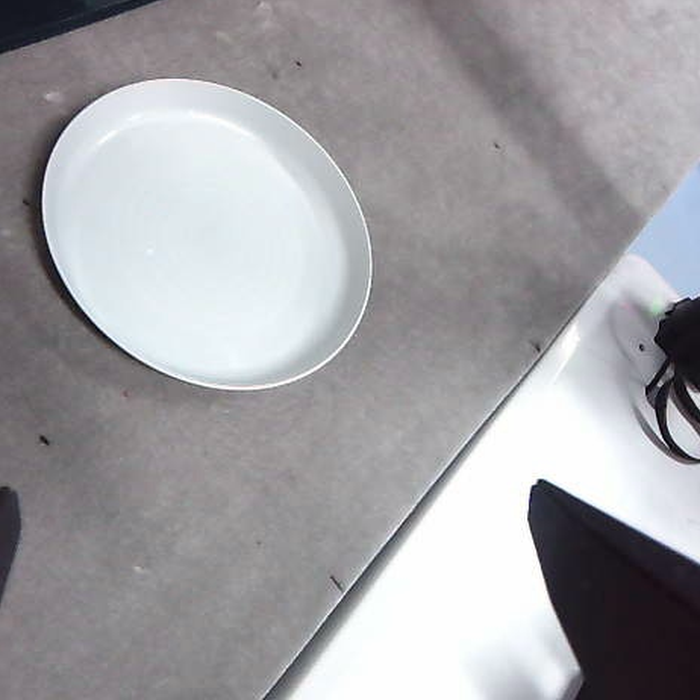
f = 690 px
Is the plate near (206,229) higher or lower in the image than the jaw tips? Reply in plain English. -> The plate near (206,229) is higher in the image.
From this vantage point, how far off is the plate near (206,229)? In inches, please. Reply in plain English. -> Its depth is about 15.2 in.
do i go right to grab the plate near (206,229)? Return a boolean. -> False
